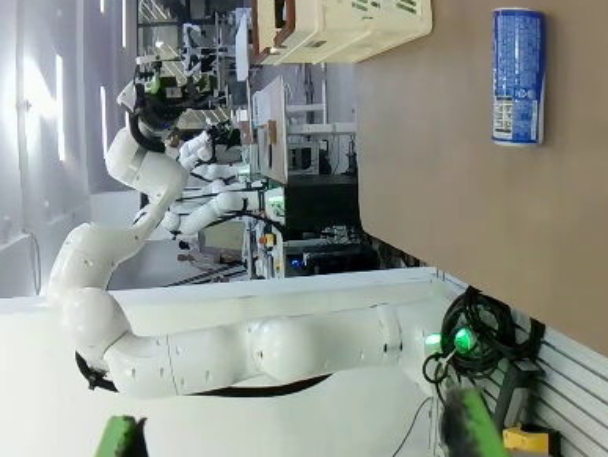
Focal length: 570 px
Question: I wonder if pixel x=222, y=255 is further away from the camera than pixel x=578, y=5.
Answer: Yes

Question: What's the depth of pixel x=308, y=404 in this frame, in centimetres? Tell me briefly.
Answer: The picture puts pixel x=308, y=404 at a depth of 208 centimeters.

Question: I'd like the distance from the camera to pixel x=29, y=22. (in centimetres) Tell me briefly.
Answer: The scene depth at pixel x=29, y=22 is 384 centimeters.

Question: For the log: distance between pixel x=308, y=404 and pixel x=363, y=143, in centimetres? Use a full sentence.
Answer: The vector from pixel x=308, y=404 to pixel x=363, y=143 has a length of 129 centimeters.

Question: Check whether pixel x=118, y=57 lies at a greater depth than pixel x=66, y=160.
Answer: Yes

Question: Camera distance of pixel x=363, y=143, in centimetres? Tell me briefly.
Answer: Looking through the camera, pixel x=363, y=143 is about 111 centimeters away.

